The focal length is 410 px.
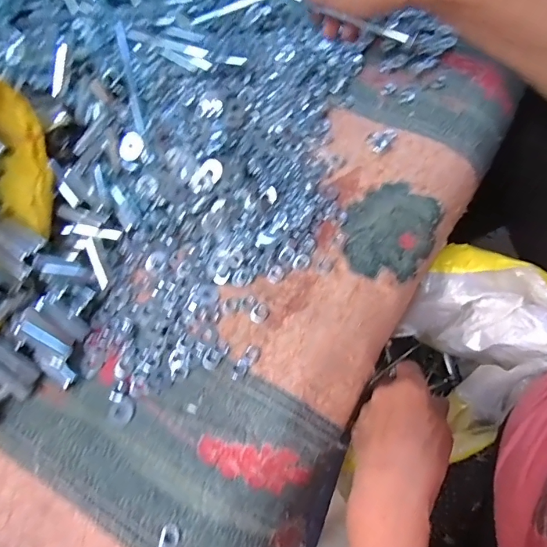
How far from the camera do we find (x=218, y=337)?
0.332m

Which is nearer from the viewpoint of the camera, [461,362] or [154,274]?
[154,274]

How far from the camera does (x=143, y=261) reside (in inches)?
14.26

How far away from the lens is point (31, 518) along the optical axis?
10.91 inches

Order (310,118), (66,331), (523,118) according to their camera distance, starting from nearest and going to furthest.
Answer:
(66,331)
(310,118)
(523,118)

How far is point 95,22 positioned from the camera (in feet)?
1.291

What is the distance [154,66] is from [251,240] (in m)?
0.186

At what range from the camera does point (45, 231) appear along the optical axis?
0.339m

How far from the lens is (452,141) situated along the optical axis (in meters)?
0.383

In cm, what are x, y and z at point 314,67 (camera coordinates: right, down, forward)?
(4.2, -20.9, 42.2)

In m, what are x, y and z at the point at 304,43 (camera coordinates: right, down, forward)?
(0.032, -0.238, 0.431)

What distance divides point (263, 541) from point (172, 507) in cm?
6.8

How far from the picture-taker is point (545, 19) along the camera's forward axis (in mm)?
289

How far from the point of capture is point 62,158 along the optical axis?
361mm

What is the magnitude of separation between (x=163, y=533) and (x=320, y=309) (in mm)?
191

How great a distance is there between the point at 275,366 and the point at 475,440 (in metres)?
0.237

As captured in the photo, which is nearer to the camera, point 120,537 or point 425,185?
point 120,537

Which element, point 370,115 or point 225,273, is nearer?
point 225,273

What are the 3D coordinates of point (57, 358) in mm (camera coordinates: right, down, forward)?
(-166, 66, 318)

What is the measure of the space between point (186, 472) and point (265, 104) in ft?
1.080

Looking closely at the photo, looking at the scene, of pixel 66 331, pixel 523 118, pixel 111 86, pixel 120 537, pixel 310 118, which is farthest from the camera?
pixel 523 118

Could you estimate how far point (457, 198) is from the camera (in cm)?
37.0

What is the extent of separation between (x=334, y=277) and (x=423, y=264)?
8.2 centimetres
